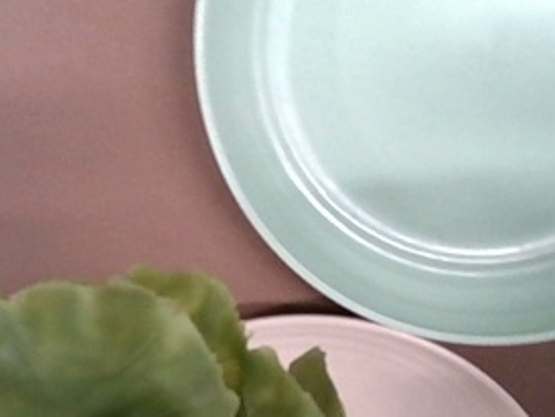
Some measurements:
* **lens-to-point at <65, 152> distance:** 28.1 centimetres
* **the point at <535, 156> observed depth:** 27.5 centimetres
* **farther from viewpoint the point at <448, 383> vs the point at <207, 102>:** the point at <448, 383>
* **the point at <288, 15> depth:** 26.1 centimetres
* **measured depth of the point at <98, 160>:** 28.1 centimetres
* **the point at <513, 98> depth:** 27.1 centimetres
